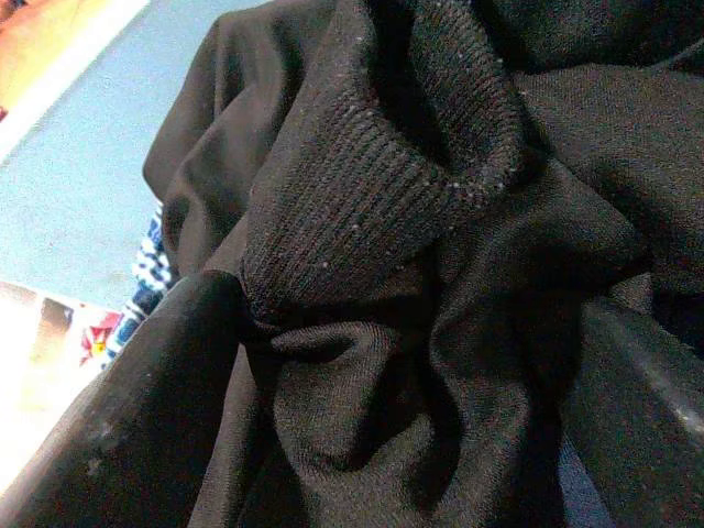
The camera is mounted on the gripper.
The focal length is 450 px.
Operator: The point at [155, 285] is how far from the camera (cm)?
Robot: 17.8 centimetres
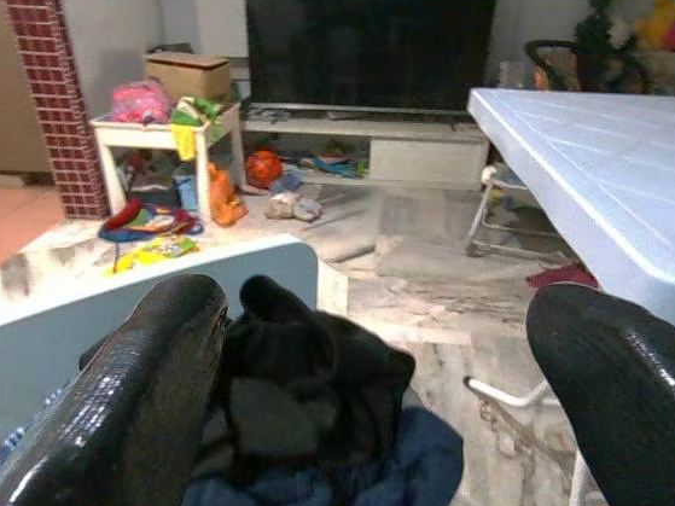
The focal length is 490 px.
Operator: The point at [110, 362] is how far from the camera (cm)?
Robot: 6.6 centimetres
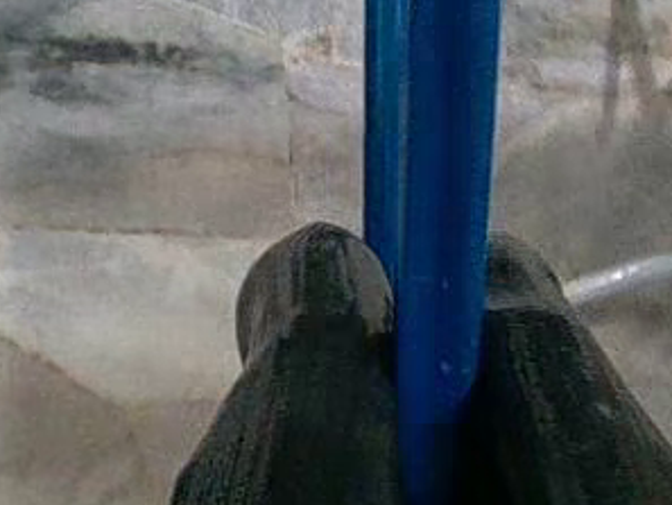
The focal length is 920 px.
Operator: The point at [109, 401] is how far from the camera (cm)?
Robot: 78.5 centimetres
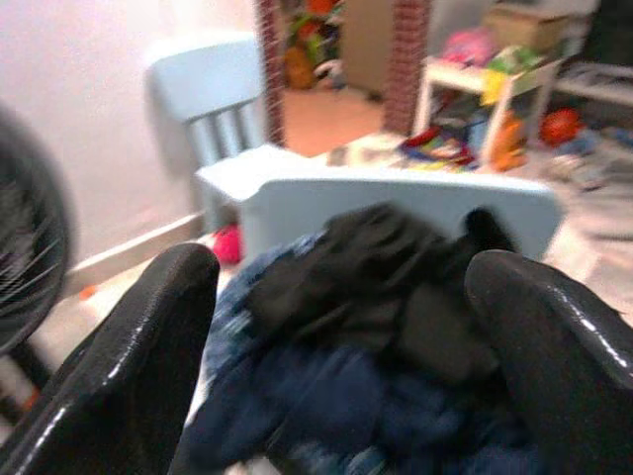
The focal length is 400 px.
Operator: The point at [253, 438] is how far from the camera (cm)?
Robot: 27.2 centimetres
